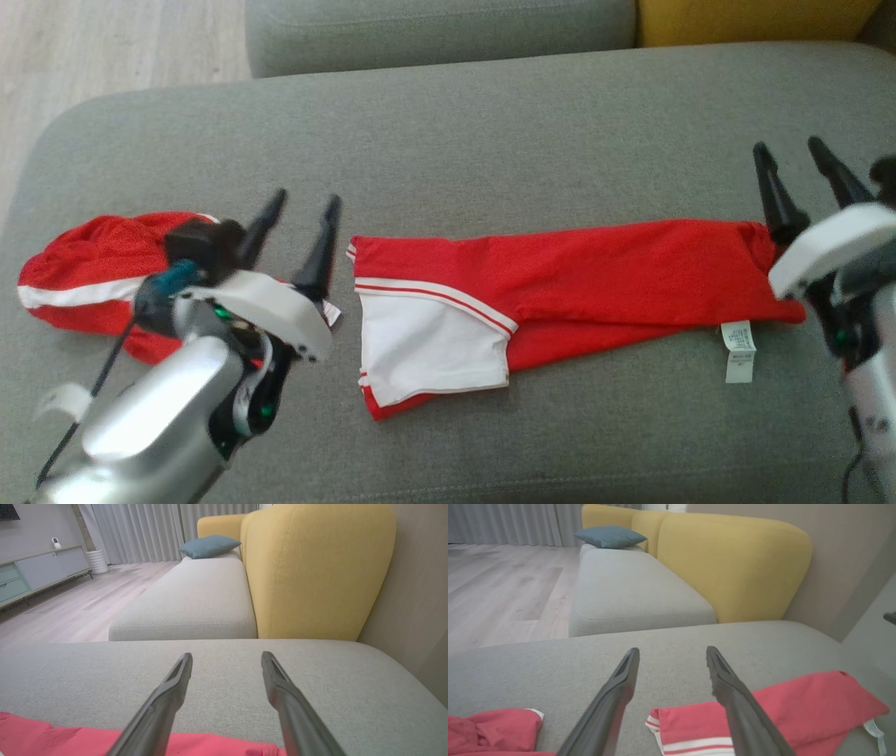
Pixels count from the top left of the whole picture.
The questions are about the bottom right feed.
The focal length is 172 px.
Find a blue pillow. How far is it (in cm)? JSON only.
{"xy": [609, 536], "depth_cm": 142.4}
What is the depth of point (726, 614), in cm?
73.9
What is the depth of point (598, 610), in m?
0.57
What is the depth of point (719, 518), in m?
0.82
